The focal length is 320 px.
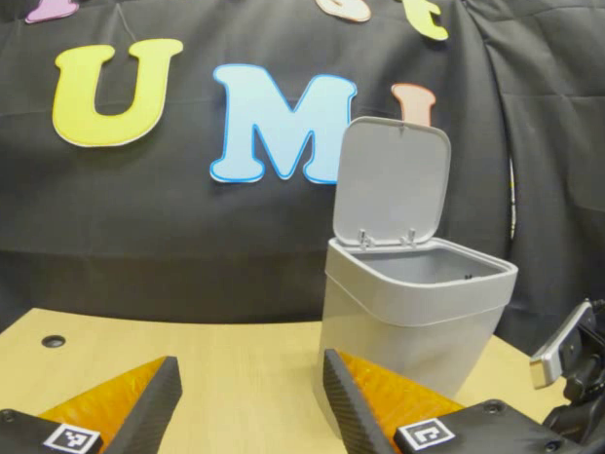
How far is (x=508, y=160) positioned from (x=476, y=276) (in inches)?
32.02

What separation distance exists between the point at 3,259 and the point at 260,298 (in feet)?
2.387

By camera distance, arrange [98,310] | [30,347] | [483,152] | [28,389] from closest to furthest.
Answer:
[28,389]
[30,347]
[98,310]
[483,152]

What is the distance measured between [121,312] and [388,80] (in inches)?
39.73

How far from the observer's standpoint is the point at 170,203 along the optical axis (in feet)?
2.196

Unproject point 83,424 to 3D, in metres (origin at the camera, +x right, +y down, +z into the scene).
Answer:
(-0.066, 0.075, 0.063)

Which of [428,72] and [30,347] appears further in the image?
[428,72]

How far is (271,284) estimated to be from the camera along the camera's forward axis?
2.560 feet

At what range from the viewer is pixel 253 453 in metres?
0.341

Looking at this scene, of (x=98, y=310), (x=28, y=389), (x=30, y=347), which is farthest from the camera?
(x=98, y=310)

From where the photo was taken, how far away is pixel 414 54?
0.770 meters

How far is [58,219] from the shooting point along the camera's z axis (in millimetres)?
584

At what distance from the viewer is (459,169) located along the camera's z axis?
87.6 centimetres

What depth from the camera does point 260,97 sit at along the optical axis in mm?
678

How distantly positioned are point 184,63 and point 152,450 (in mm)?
808

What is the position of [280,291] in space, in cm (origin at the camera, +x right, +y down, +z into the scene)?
(-5.5, 19.1, 79.1)

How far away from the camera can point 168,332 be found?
669 mm

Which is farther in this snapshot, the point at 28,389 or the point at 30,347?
the point at 30,347

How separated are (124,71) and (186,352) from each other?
2.539ft

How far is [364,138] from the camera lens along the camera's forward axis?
0.466 metres

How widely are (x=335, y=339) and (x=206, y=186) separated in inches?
18.74

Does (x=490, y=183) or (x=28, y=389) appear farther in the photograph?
(x=490, y=183)

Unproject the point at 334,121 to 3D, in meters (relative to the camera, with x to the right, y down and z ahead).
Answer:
(0.089, -0.301, 0.747)
